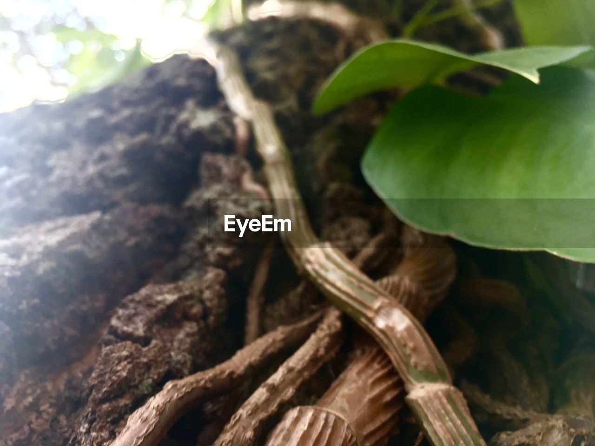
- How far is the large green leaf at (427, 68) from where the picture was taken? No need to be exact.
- 18 centimetres.
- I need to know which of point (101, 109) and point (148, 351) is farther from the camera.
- Point (101, 109).
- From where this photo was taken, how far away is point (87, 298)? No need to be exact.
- 15 centimetres.
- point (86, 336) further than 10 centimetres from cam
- Yes.
